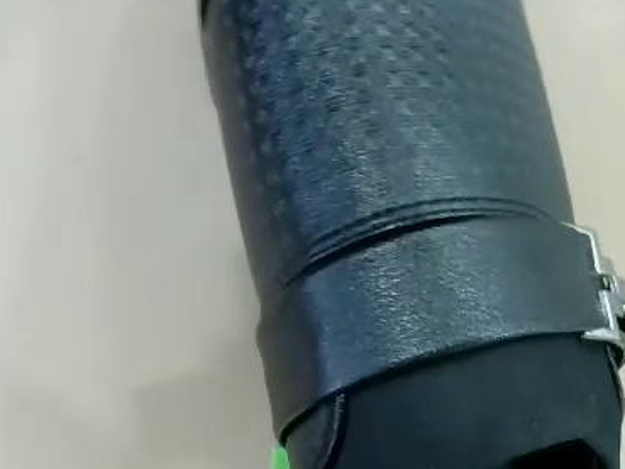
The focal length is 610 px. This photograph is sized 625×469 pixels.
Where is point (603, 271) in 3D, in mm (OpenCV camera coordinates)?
(56, 6, 110)

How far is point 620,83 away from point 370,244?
0.475ft

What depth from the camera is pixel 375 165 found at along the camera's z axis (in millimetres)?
103

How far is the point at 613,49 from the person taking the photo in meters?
0.190

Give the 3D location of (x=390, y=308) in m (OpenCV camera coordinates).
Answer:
(0.012, 0.012, 0.096)

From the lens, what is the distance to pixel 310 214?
0.106 m

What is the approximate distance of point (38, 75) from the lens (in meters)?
0.179

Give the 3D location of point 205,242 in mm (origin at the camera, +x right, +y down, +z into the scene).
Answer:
(-33, 2, 192)

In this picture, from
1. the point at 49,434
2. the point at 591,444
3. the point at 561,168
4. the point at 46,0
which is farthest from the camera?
the point at 49,434

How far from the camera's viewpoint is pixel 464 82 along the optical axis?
0.356ft

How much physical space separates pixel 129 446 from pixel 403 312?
14.6 centimetres

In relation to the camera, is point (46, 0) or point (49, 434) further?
point (49, 434)

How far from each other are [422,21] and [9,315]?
16.2 centimetres

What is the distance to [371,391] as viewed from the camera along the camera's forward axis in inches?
3.73

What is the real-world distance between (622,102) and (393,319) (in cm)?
14.9

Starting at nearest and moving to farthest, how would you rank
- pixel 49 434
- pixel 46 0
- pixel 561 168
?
pixel 561 168
pixel 46 0
pixel 49 434

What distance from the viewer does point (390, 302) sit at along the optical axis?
0.316 ft

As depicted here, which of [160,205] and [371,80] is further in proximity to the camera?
[160,205]

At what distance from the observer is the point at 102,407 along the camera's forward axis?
0.650ft

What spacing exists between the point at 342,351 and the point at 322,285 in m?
0.012

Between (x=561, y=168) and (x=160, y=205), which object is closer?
(x=561, y=168)

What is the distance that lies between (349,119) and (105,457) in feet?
0.522

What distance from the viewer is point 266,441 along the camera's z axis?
204 mm
